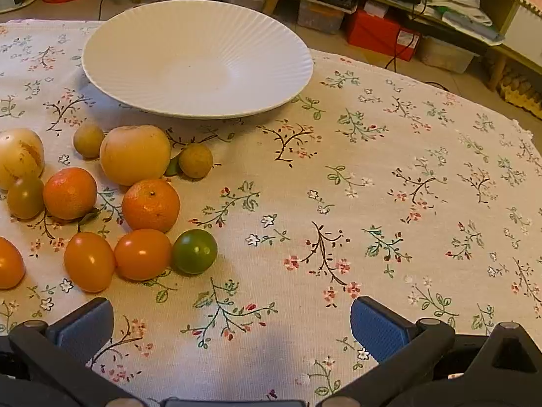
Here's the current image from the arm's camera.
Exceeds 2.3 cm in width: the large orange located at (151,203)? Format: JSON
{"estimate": true}
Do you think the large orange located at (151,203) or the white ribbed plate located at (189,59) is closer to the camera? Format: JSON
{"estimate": "large orange"}
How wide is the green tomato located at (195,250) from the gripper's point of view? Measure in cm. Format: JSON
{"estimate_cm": 2.8}
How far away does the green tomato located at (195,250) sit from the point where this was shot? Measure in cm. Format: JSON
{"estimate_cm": 22.0}
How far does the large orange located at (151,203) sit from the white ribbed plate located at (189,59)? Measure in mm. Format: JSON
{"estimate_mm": 200}
